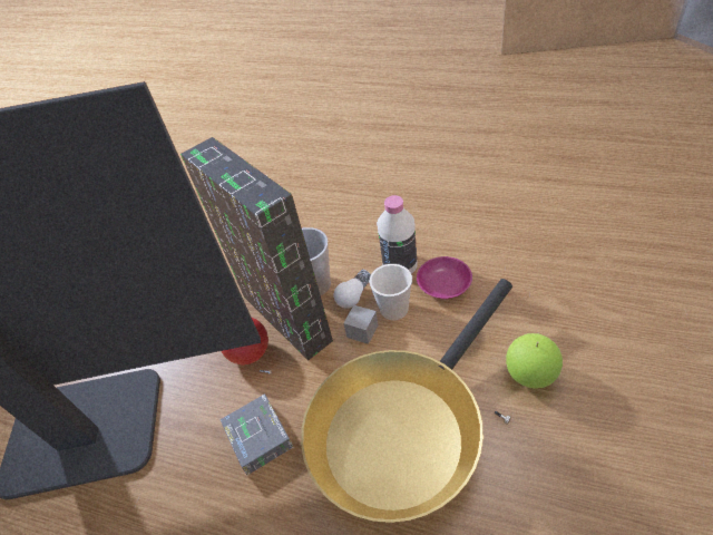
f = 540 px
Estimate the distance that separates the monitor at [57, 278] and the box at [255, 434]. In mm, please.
roughly 326 millimetres
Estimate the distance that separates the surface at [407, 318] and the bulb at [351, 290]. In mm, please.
roughly 103 millimetres
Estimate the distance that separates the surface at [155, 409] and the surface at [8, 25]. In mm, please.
roughly 1934 millimetres
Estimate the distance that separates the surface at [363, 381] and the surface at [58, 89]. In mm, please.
roughly 1400 millimetres
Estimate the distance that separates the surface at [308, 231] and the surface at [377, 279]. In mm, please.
roughly 147 millimetres
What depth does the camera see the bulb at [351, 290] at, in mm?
roughly 883 millimetres
